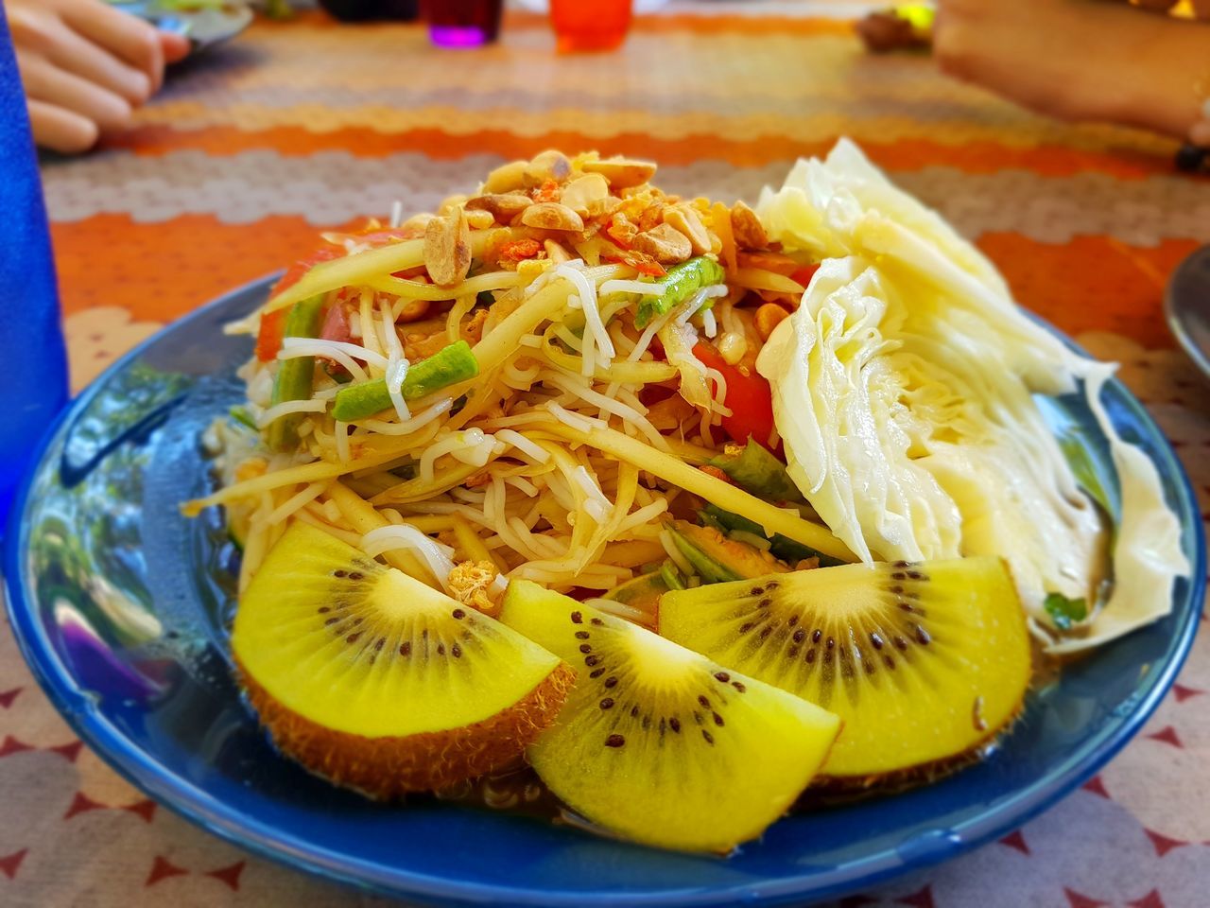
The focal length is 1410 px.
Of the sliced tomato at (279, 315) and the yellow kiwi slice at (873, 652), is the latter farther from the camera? Nope
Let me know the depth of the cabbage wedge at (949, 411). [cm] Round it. 32
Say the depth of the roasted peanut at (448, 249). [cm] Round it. 28
